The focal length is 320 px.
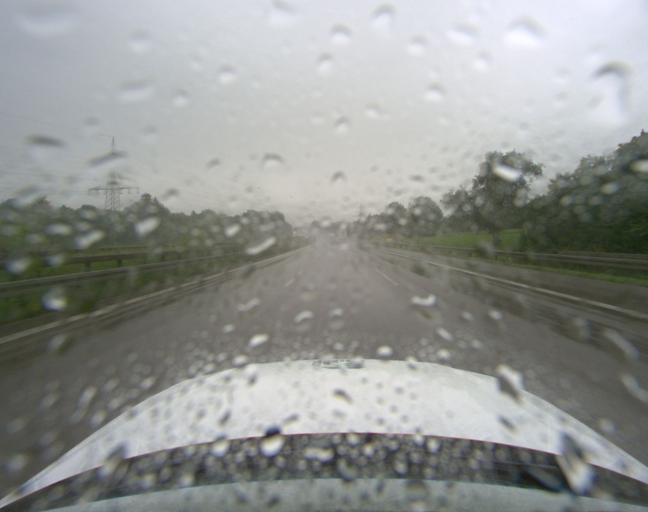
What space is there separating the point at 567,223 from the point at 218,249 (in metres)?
19.1

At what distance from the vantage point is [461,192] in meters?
59.0

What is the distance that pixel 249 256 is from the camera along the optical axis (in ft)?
77.9

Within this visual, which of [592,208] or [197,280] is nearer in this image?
[197,280]

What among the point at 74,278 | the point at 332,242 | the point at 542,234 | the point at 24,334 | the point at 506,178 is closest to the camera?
the point at 24,334

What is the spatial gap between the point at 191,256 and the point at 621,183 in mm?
19949

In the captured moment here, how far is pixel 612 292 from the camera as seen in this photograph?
848 centimetres

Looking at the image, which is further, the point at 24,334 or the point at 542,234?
the point at 542,234

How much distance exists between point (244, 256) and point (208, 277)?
336 inches

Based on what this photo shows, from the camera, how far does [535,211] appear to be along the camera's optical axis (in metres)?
20.0

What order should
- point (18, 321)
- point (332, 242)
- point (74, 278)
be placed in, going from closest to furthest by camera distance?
point (18, 321) < point (74, 278) < point (332, 242)

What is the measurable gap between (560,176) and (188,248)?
21.1m

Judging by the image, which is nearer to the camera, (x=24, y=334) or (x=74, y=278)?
(x=24, y=334)

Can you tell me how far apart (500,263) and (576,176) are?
20.6ft

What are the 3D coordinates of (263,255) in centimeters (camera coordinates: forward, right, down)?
(2777, -520, -16)

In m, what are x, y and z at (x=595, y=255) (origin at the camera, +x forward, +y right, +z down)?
(12.12, 10.51, -0.06)

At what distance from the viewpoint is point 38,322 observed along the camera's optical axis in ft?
22.1

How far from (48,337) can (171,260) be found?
7.13m

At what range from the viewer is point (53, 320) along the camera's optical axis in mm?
7229

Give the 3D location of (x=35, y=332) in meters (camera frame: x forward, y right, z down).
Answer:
(5.85, -5.01, 1.29)

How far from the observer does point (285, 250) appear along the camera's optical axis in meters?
39.8

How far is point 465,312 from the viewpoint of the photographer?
6.52 meters

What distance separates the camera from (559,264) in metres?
14.9
